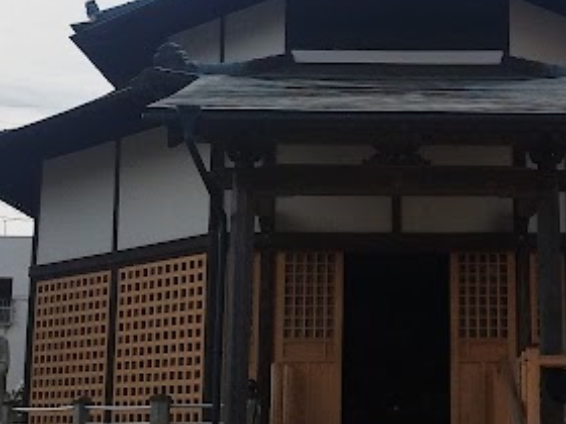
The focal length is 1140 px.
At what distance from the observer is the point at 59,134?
1668 cm

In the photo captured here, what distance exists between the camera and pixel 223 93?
41.4 ft

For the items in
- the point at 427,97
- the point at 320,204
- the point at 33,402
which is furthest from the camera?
the point at 33,402

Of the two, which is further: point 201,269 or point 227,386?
point 201,269

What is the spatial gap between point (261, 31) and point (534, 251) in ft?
15.4

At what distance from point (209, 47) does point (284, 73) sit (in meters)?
2.27

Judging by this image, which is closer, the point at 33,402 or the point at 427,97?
the point at 427,97

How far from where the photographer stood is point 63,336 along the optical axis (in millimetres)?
16819

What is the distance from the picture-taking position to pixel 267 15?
15308mm

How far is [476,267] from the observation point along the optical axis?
14.3 m

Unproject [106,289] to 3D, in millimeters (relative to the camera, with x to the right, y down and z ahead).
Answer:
(-2434, 1086, 16299)

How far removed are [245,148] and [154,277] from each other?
373 centimetres

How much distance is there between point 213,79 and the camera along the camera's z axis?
13.7 meters

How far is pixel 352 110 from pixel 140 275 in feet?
17.5

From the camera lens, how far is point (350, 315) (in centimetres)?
1581

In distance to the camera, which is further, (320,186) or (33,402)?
(33,402)

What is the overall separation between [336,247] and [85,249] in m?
4.24

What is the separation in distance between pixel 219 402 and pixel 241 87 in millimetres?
3592

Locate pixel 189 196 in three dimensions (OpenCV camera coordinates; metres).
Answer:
(-1.22, -0.20, 15.25)

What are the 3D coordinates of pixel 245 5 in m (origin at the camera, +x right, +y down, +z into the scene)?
(-0.49, -2.81, 15.60)

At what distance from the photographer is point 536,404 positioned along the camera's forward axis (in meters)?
11.4

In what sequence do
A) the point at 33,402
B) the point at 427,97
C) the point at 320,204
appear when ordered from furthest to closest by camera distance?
the point at 33,402 > the point at 320,204 > the point at 427,97

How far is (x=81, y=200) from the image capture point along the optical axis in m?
17.0
